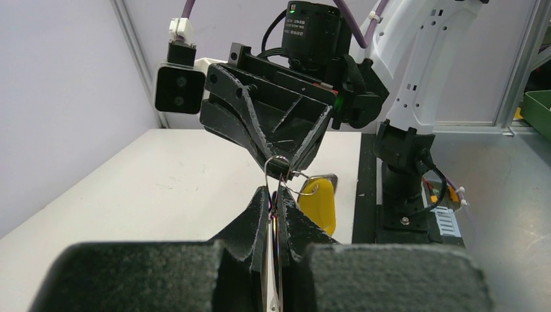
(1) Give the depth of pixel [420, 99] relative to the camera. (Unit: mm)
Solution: 417 mm.
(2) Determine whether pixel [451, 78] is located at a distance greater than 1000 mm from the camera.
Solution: No.
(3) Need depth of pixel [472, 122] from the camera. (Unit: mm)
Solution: 732 mm.
